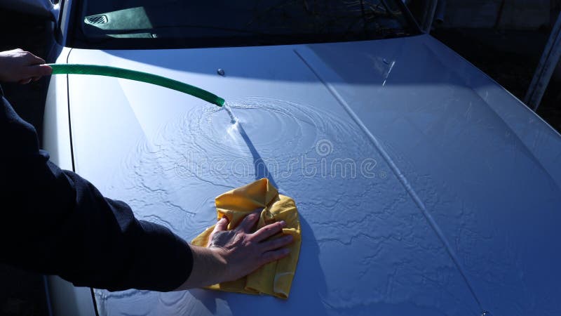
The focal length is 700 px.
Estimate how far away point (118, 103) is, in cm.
143.1
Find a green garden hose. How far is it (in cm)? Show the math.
Location: (137, 78)
Edge pixels: (47, 64), (224, 100)
Span in the image = sqrt((224 - 47)^2 + (100 - 64)^2) = 181 px
Actual span ≈ 38.0 cm
Distance = focal length * actual span / span in the image = 700 * 38.0 / 181 = 147.0 cm
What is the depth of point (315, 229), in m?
1.206
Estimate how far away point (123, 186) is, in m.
1.243
